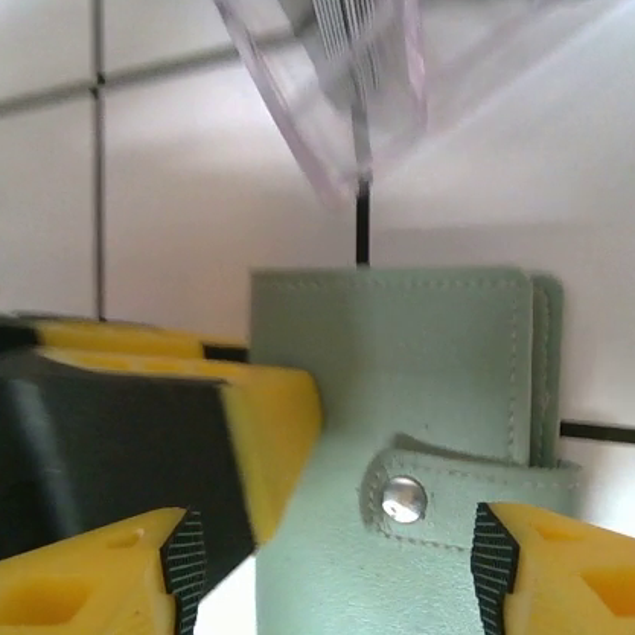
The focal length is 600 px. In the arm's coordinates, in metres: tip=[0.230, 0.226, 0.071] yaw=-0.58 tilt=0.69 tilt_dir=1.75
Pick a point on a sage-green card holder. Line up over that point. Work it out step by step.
Sage-green card holder: pixel (434, 363)
Spot straight below the gripper: (438, 472)
Gap right in the picture: about -0.001 m
Gap up in the picture: about 0.025 m
Picture right, in the arm's axes = (cos(yaw), sin(yaw)) = (cos(-0.58), sin(-0.58)) = (0.836, -0.548)
Picture up, in the arm's axes = (-sin(yaw), cos(yaw)) = (0.548, 0.836)
Move = gap right * picture right + gap up * picture up = -0.001 * (0.836, -0.548) + 0.025 * (0.548, 0.836) = (0.013, 0.021) m
Goal = tip + move = (0.230, 0.226) + (0.013, 0.021) = (0.243, 0.247) m
Distance to move = sqrt(0.013^2 + 0.021^2) = 0.025 m
Lined up to begin with (within 0.02 m)? 0.025 >= 0.02, so no
